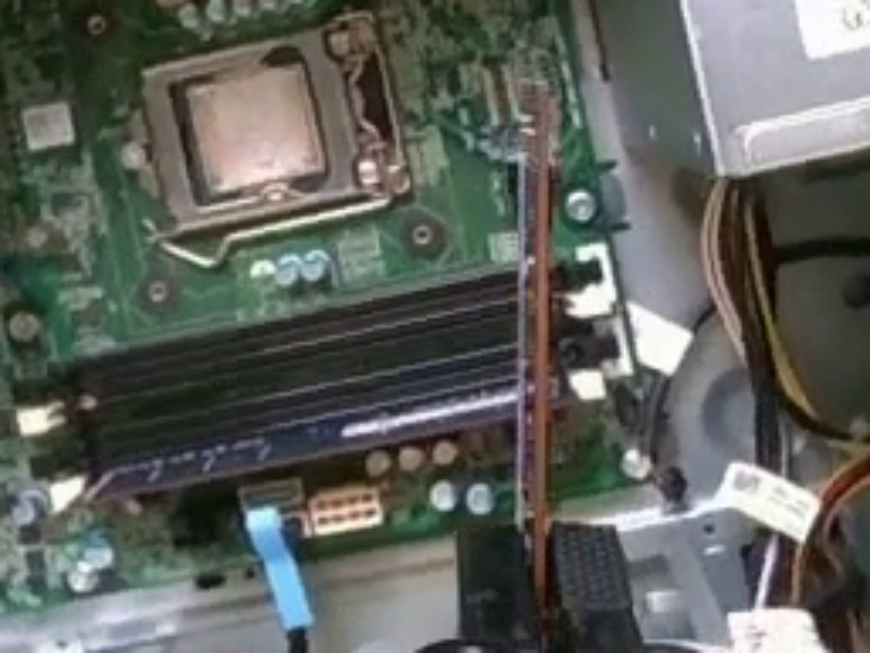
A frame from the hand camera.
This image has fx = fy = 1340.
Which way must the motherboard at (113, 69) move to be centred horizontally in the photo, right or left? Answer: right
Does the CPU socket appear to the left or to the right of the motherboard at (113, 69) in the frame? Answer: right
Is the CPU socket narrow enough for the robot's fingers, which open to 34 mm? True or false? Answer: false
